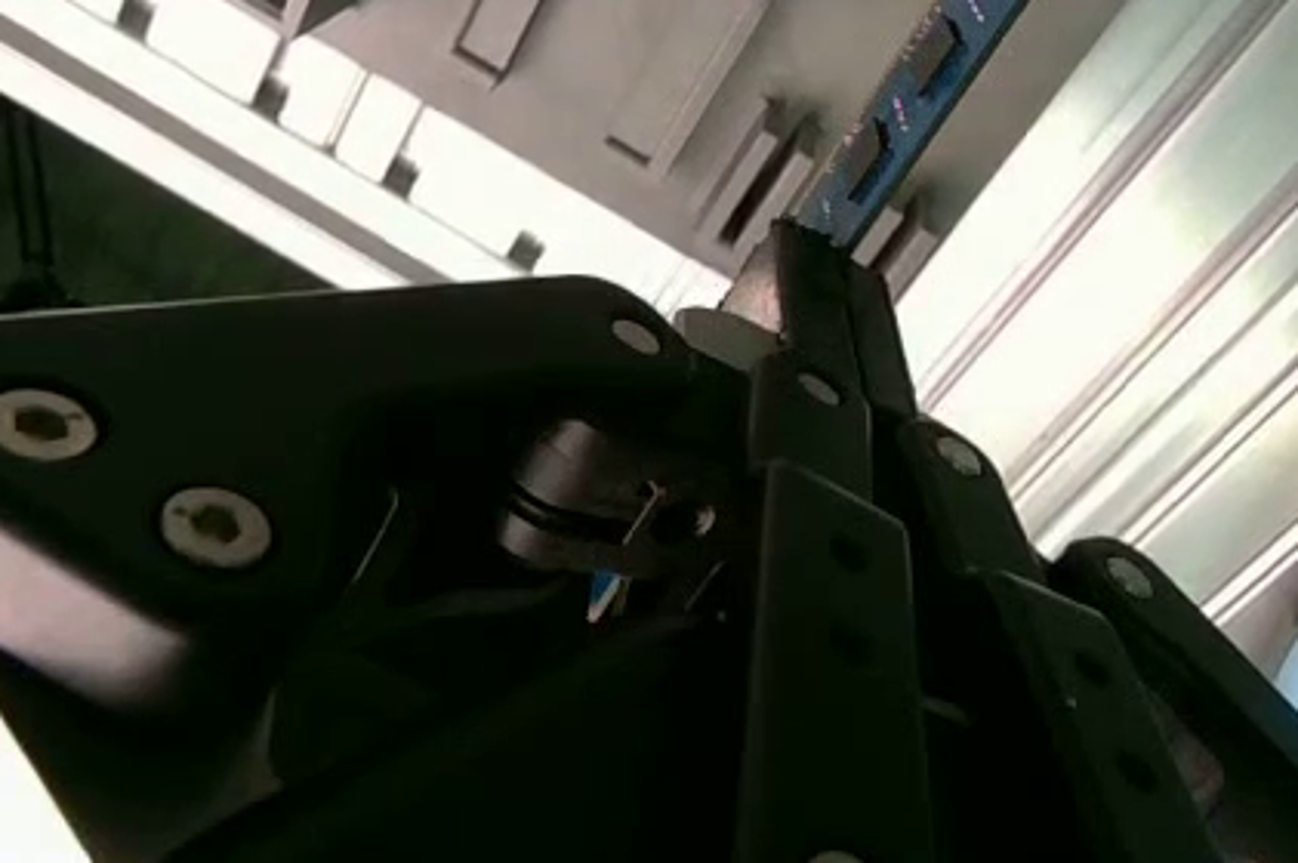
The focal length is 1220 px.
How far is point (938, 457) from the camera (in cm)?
12.8
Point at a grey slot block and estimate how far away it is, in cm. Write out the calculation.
Pixel: (701, 50)
Opposite edges: (658, 41), (723, 81)
Size in the image = √((723 − 658)² + (81 − 41)²) = 76 px
Physical size ≈ 1.9 cm
Depth = focal length × physical size ÷ size in the image = 1220 × 1.9 ÷ 76 = 30.5 cm
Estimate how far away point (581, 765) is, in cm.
7.3
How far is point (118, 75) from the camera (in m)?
0.331
